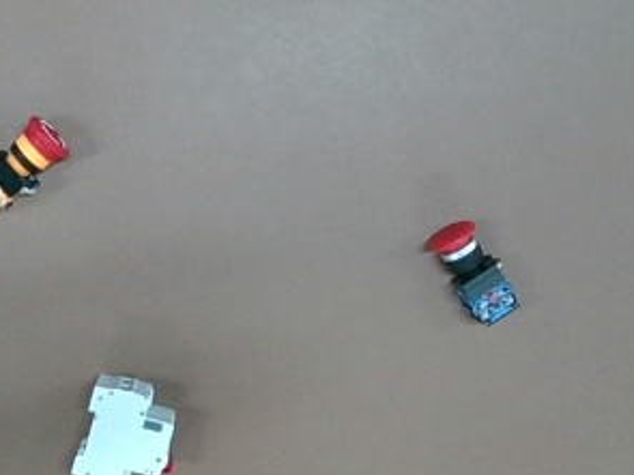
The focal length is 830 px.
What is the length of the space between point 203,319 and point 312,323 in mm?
87

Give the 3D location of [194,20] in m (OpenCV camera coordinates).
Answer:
(-0.092, -0.162, 0.621)

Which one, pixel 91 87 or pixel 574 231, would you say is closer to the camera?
pixel 91 87

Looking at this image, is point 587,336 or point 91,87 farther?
point 587,336

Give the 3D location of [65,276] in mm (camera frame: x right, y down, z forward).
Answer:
(-195, 30, 631)

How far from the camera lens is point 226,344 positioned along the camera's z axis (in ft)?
2.148

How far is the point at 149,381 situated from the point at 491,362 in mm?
276

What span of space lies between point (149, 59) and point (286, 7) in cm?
11.0

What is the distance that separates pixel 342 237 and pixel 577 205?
0.620 ft

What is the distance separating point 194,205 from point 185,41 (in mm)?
123

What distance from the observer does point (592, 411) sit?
2.300 feet

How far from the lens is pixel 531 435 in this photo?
697 millimetres

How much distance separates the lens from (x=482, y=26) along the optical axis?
25.59 inches

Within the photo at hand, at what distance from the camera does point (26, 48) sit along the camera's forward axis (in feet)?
1.992

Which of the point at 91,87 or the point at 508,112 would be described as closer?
the point at 91,87

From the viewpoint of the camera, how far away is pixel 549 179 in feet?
2.204

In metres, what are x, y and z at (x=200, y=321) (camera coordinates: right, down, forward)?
(-0.092, 0.066, 0.649)

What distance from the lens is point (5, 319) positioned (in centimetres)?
62.9

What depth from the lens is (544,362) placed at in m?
0.690

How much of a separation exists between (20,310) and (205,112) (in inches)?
8.25

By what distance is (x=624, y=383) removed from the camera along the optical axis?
70.2 cm
